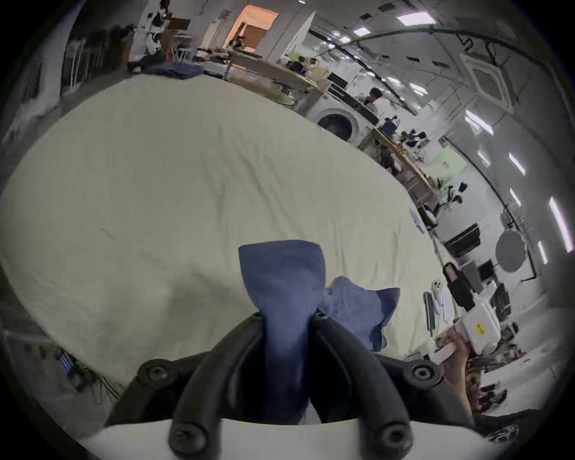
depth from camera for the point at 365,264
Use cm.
42.4 cm

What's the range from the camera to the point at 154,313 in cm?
15.7 cm

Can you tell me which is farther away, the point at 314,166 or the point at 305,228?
the point at 314,166

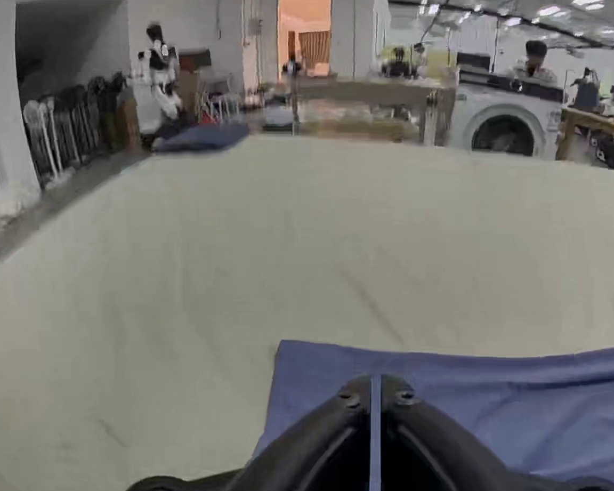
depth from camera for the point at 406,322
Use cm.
31.3 cm

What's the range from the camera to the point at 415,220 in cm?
48.9 cm

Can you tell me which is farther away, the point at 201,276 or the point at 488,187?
the point at 488,187

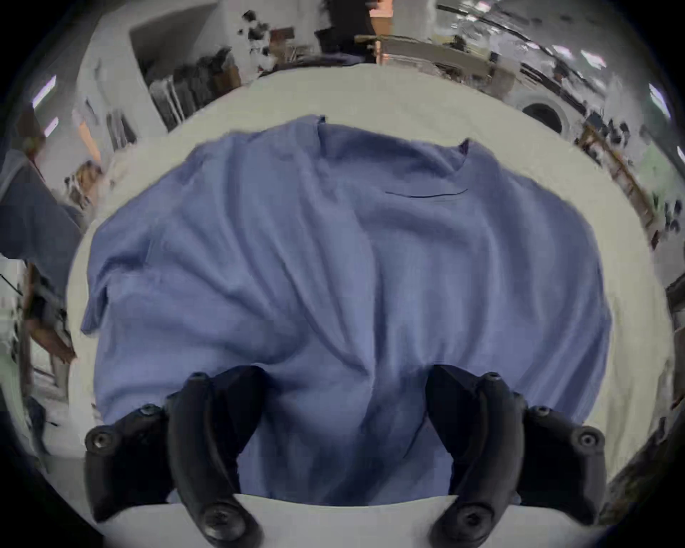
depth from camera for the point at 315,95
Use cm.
29.3 cm

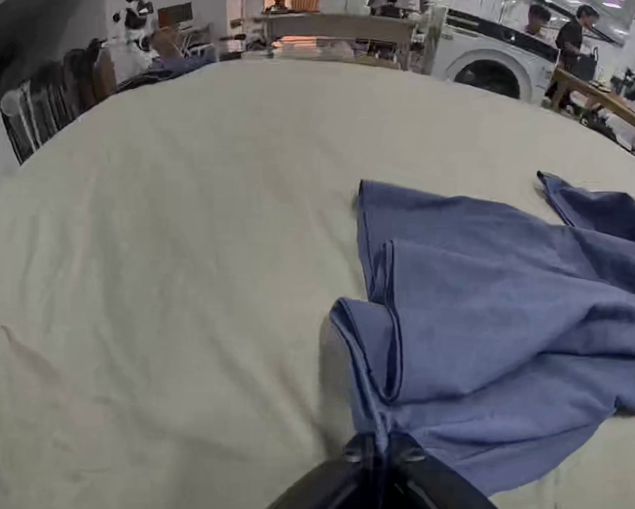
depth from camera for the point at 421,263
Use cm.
19.3 cm

